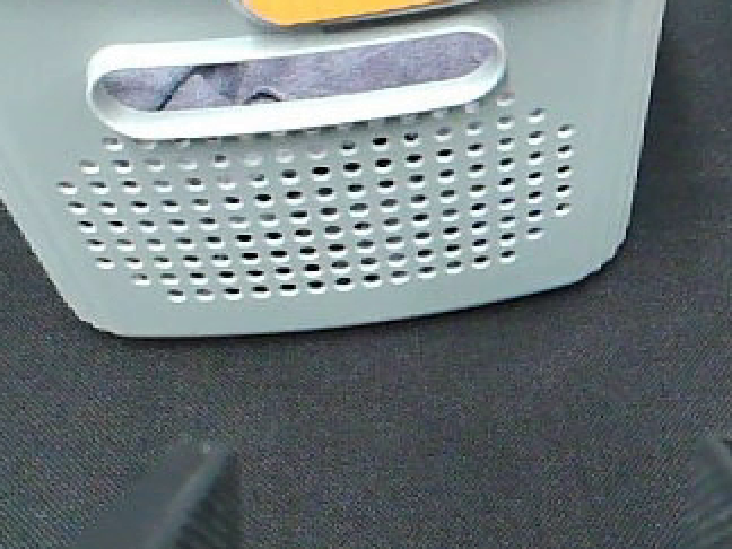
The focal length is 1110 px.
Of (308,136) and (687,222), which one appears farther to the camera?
(687,222)

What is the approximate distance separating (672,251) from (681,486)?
0.104m

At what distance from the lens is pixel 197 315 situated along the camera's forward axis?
16.59 inches

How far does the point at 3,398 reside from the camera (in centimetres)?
43.5

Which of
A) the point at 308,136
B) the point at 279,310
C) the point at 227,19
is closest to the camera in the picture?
the point at 227,19

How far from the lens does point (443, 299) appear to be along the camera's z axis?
16.64 inches

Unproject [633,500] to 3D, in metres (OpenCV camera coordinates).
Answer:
(0.092, 0.078, 0.381)

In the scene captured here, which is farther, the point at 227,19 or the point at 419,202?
the point at 419,202

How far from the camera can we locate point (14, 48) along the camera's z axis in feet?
1.040

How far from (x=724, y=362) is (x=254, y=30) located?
218 mm

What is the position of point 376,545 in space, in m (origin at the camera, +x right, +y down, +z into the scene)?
(0.004, 0.091, 0.382)

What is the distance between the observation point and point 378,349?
0.430 metres

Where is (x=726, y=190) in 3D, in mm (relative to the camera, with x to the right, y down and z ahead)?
(152, -35, 461)

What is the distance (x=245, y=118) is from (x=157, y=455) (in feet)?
0.457

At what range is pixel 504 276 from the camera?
16.38 inches

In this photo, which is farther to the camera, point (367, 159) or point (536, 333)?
point (536, 333)

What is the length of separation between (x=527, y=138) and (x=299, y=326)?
0.404ft

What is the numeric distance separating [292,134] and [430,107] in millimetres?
44

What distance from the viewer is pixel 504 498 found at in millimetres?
387

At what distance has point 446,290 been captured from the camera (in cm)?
41.9

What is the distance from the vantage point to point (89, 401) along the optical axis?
430 mm

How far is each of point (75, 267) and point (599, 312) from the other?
195 mm

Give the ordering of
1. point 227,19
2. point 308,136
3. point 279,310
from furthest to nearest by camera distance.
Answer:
1. point 279,310
2. point 308,136
3. point 227,19
